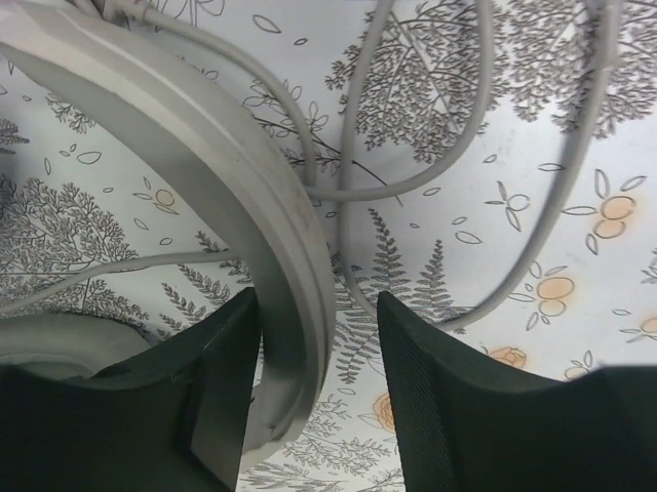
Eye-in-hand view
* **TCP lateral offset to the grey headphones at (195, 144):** 2.6 centimetres left
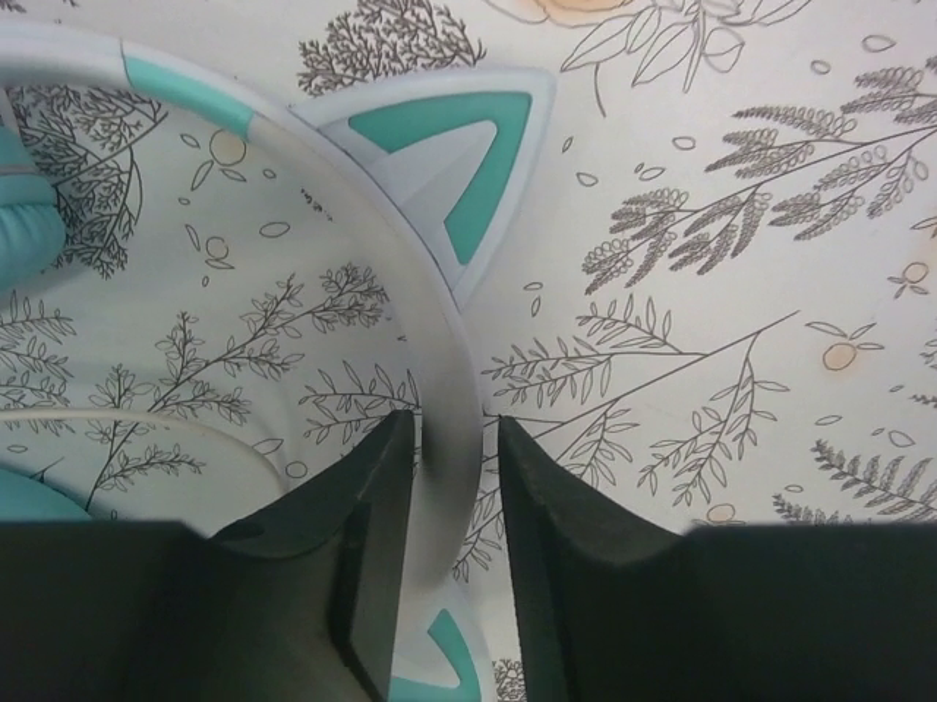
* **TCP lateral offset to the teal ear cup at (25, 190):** 10.1 centimetres left
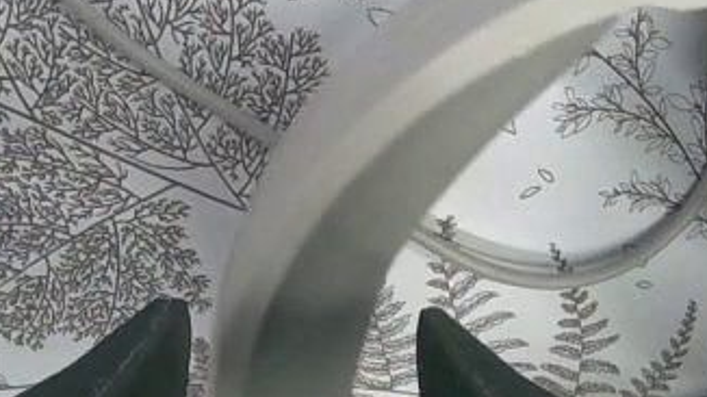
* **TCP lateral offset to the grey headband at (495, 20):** 2.9 centimetres right
